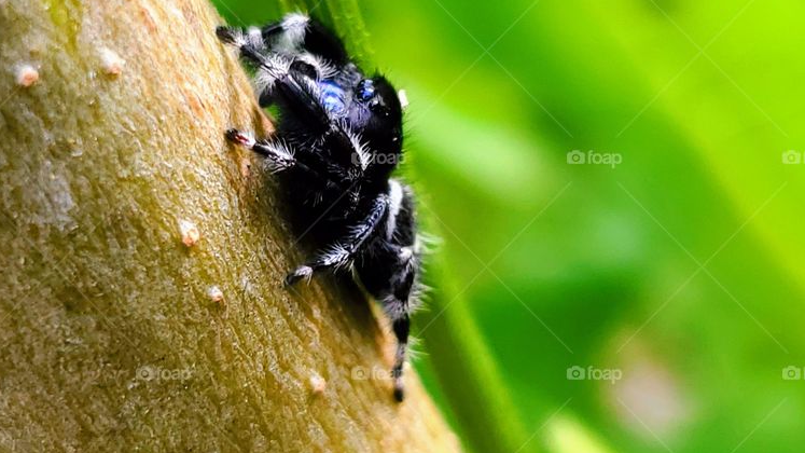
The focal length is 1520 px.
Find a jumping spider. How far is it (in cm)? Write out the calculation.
Pixel: (337, 163)
Opposite edges: (279, 21), (402, 399)
Apparent size = sqrt((402 - 279)**2 + (399 - 21)**2) = 398 px
Real size ~ 1.3 cm
Depth = focal length * real size / apparent size = 1520 * 1.3 / 398 = 5.0 cm
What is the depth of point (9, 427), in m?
0.040
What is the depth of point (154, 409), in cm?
4.1
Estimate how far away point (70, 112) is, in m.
0.039
